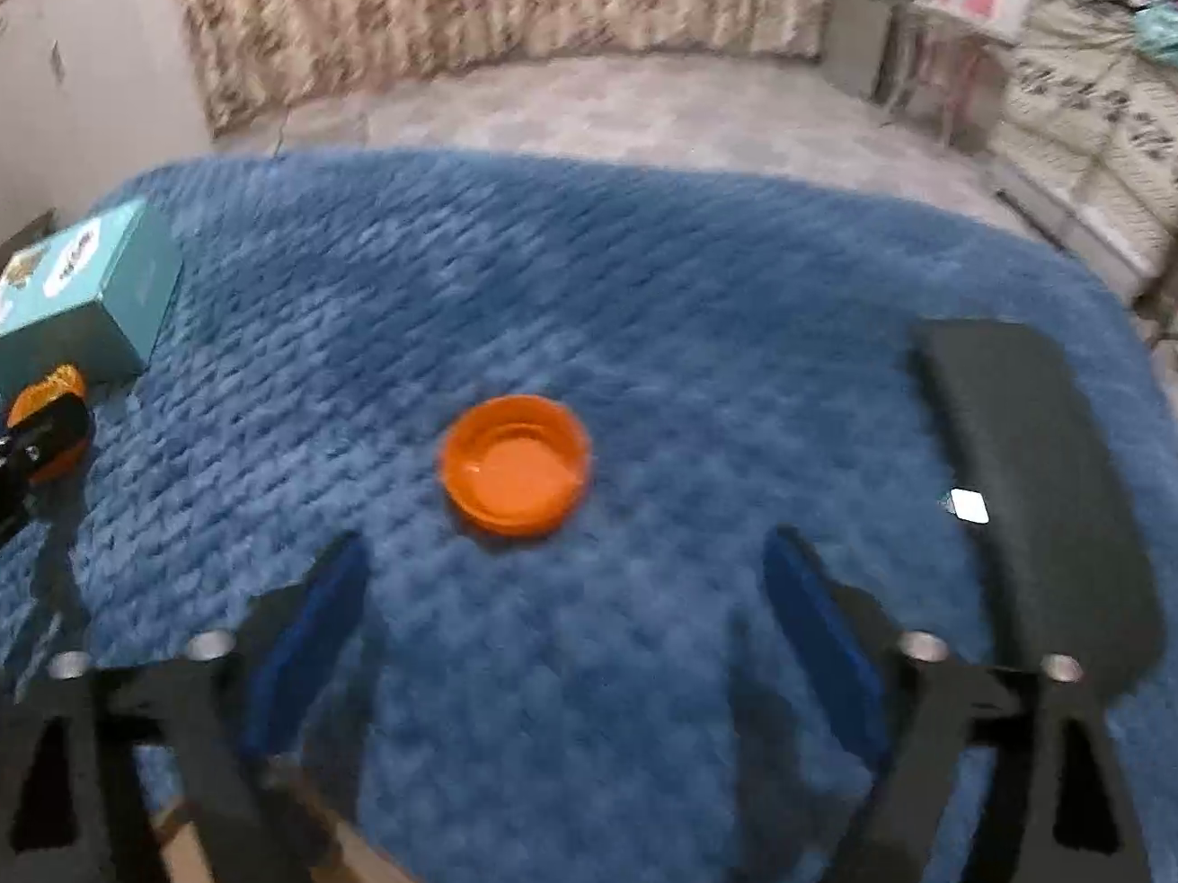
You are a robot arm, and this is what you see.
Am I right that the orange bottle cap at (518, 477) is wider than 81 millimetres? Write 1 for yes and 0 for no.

0

